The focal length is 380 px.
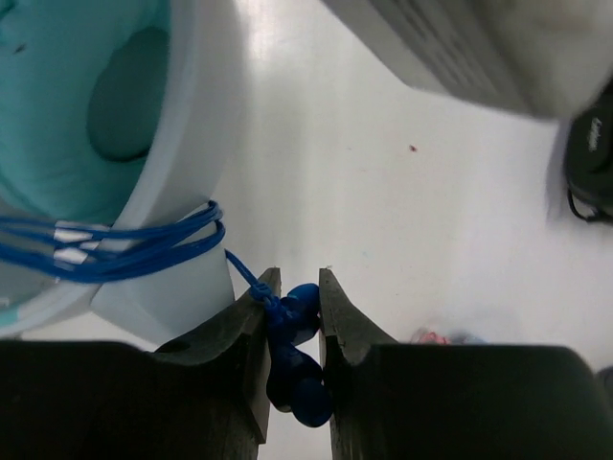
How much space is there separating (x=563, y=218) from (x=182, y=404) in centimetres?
37.8

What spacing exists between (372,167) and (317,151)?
0.144 ft

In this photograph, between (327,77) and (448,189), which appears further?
(448,189)

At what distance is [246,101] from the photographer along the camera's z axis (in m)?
0.252

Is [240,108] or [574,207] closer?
[240,108]

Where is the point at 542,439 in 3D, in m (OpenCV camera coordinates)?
(0.018, 0.016, 0.029)

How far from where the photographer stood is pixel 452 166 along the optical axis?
29.8 centimetres

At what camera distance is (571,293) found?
0.364 metres

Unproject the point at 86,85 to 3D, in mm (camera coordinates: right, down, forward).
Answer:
(-69, -43, 112)

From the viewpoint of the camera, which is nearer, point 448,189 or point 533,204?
point 448,189

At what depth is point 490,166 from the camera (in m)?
0.305

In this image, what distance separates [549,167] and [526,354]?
342 millimetres

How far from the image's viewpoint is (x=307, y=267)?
0.974 feet

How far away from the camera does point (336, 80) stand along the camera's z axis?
260 millimetres

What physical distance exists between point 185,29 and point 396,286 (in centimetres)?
26.2

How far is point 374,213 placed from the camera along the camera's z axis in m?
0.295

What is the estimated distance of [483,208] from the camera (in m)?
0.315
